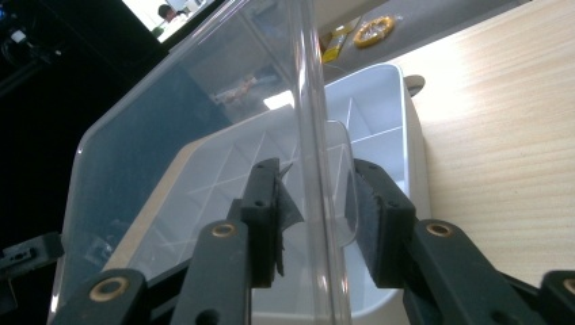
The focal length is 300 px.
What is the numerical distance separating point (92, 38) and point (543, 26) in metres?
1.553

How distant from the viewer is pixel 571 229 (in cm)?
18.6

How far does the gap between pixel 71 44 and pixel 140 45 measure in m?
0.274

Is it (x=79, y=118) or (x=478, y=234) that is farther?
(x=79, y=118)

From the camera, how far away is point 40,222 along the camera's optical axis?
4.022 feet

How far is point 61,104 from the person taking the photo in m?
1.289

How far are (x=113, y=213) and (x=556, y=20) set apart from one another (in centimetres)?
46.4

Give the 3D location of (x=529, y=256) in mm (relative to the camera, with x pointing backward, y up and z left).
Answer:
(-190, -61, -157)

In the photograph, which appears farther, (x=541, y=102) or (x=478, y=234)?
(x=541, y=102)

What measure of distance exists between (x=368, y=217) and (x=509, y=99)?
10.66 inches

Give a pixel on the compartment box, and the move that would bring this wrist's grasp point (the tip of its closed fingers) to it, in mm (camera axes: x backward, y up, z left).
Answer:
(380,114), offset (-212, 59, -94)

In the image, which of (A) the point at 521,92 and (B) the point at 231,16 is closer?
(B) the point at 231,16

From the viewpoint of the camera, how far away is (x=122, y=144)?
25.5 centimetres

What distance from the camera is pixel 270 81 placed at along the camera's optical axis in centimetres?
19.0

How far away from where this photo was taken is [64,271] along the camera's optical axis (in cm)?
26.8

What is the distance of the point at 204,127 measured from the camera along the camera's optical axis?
8.41 inches

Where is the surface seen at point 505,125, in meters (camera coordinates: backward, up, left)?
(-0.257, 0.033, -0.192)

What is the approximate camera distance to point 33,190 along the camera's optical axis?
48.07 inches
